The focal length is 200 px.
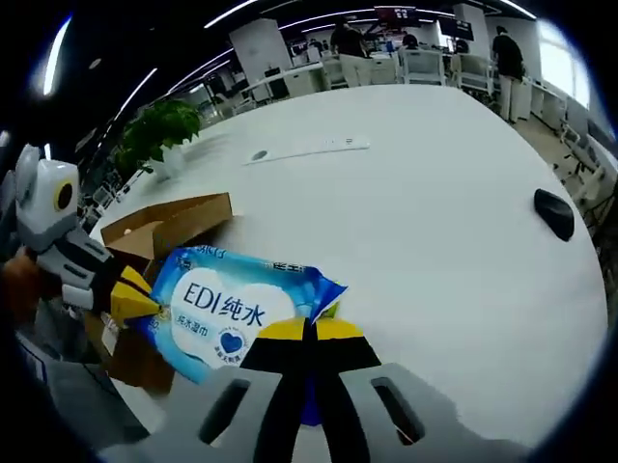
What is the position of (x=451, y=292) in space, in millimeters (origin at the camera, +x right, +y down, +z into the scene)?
(137, 63, 155)

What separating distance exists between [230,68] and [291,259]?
20.976ft

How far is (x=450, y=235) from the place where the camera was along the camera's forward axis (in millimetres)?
193

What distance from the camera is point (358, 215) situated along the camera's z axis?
0.826 ft

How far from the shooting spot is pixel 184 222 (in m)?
0.211

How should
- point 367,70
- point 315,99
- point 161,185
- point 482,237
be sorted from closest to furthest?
point 482,237
point 161,185
point 315,99
point 367,70

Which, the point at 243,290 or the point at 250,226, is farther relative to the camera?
the point at 250,226

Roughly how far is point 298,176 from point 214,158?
14.73 inches

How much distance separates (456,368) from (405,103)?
0.637 m

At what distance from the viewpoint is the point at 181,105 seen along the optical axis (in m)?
0.519

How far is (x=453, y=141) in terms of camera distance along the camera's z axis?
0.999ft

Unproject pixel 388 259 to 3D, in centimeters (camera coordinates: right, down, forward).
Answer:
(8.2, 3.4, 20.1)

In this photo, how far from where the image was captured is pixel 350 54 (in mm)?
1784

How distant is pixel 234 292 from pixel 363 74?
277.4cm

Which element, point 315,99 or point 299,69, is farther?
point 299,69

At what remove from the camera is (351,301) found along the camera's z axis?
0.604 feet

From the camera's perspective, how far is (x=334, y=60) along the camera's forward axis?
2046mm

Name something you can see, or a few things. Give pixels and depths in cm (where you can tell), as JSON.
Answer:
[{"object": "black mouse", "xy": [554, 213]}, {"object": "white inset strip", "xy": [309, 150], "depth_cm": 40.1}, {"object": "potted plant", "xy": [164, 125], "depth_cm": 48.5}, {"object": "box", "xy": [164, 227], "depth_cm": 18.1}]
